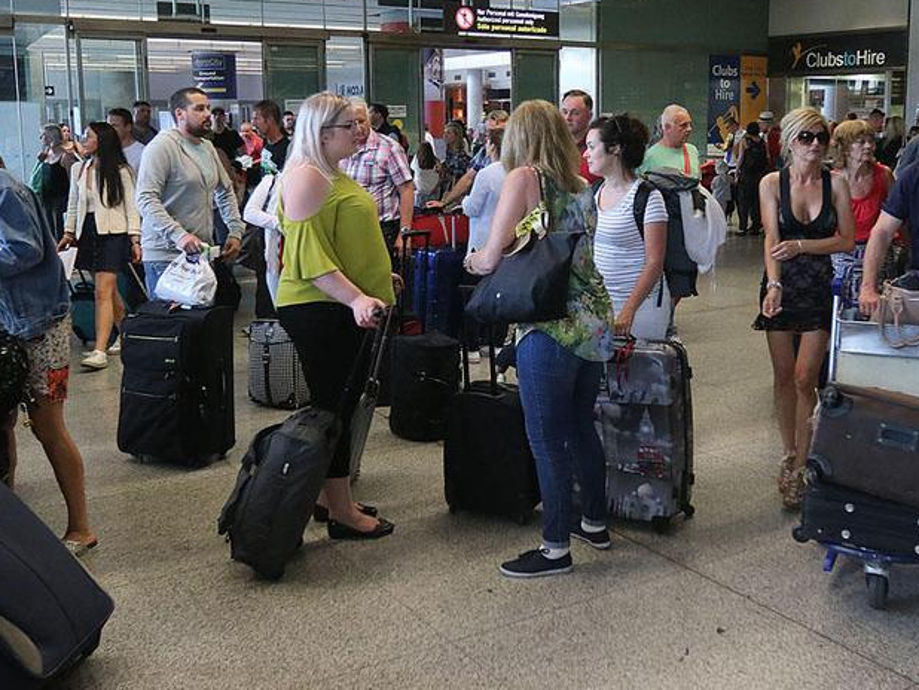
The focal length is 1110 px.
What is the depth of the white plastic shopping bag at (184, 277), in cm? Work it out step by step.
Endpoints: (153, 288), (216, 288)
Real span ~ 28.6 cm
Span in the image = 216 - 153 = 63 px
Depth = focal length * real span / span in the image = 1110 * 28.6 / 63 = 503.9 cm
